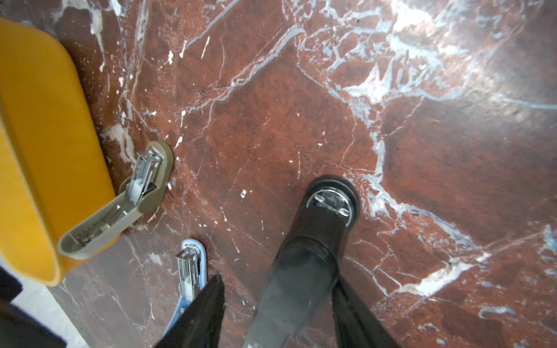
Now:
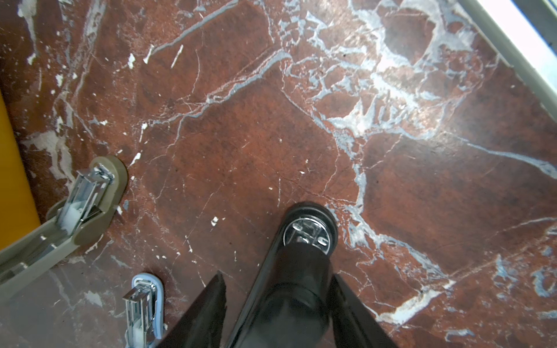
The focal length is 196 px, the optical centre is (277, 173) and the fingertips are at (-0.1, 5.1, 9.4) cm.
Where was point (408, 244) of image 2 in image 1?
[433, 214]
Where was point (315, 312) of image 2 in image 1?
[326, 263]
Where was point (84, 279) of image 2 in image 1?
[148, 243]
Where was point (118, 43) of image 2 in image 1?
[159, 43]
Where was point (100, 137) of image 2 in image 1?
[152, 125]
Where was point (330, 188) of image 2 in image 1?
[348, 158]
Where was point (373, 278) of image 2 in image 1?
[395, 248]
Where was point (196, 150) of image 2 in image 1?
[225, 131]
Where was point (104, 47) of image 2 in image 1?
[150, 48]
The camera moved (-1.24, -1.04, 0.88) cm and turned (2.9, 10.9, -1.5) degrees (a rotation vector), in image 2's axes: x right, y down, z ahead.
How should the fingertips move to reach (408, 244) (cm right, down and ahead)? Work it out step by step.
Match in image 1: (433, 214)
Lens distortion: small
Corrected for the turn = (433, 214) rotated by (-2.9, -10.9, 1.5) degrees = (380, 222)
Parallax in x = 380 − 408 = -28 px
Pixels from centre = 380 − 277 = 103 px
Depth = (focal length × move right − pixels from centre × move ahead) / parallax = (196 × (-1.24) − 103 × 0.88) / (-28) = (-243.04 − 90.64) / (-28) = -333.68 / (-28) = 11.9 cm
Right of the camera ≈ 7.9 cm
Down from the camera ≈ 4.1 cm
From the fingertips = (right, down, depth) − fingertips = (7.9, 4.1, 11.9) − (-0.1, 5.1, 9.4) = (8.0, -1.0, 2.5) cm
Between the fingers? no
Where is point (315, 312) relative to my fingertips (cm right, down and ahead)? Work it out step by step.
Match in image 1: (326, 263)
Lens distortion: small
Corrected for the turn = (326, 263) rotated by (-2.9, -10.9, 1.5) degrees = (286, 273)
Parallax in y = 273 − 312 = -39 px
Pixels from centre = 273 − 173 = 100 px
Depth = (focal length × move down − pixels from centre × move ahead) / parallax = (196 × (-1.04) − 100 × 0.88) / (-39) = (-203.84 − 88) / (-39) = -291.84 / (-39) = 7.5 cm
Right of the camera ≈ 1.5 cm
Down from the camera ≈ 5.0 cm
From the fingertips = (right, down, depth) − fingertips = (1.5, 5.0, 7.5) − (-0.1, 5.1, 9.4) = (1.6, -0.1, -1.9) cm
Between the fingers? yes
